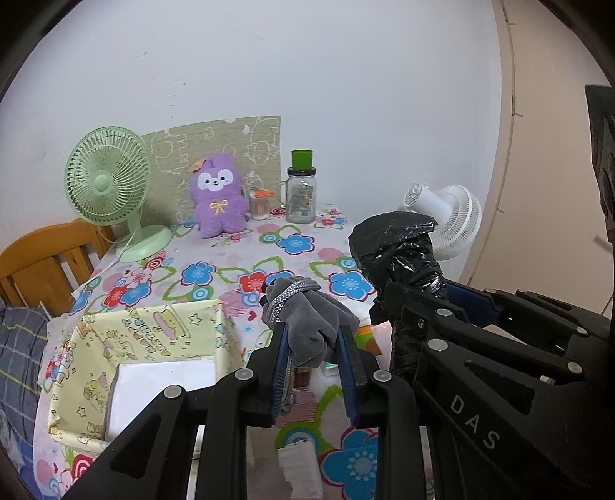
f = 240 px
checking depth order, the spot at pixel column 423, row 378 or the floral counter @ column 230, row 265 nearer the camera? spot at pixel column 423, row 378
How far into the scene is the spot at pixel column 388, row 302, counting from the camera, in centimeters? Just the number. 12.9
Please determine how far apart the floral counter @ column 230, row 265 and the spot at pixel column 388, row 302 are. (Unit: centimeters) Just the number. 37.1
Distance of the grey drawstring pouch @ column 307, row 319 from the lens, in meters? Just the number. 0.117
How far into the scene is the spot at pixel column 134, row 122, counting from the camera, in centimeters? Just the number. 41.0
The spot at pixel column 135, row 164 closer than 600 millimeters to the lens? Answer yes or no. yes
